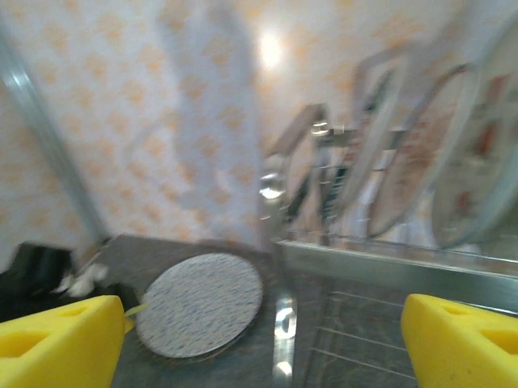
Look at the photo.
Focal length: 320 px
<question>How far must the fingertips go to be at the white plate seen at 477,185, in cm? Reply in plain English.</question>
<answer>I'd put it at 22.7 centimeters.</answer>
